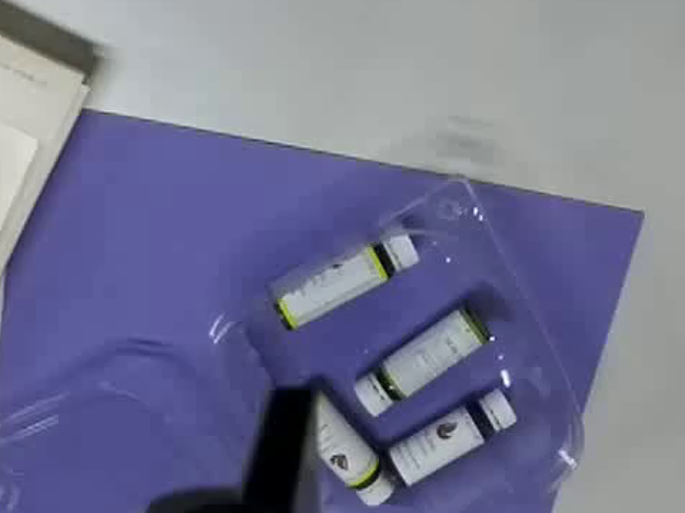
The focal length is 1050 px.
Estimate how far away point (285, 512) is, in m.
0.126
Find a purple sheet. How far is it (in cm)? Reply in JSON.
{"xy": [169, 193], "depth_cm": 52.6}
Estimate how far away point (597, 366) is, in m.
0.617
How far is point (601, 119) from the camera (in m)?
0.561
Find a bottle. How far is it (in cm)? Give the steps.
Pixel: (455, 333)
Endpoints: (362, 402), (480, 319)
Apparent size = sqrt((480 - 362)**2 + (402 - 319)**2) = 144 px
Physical size ~ 7.8 cm
Depth = focal length * physical size / apparent size = 1050 * 7.8 / 144 = 56.9 cm
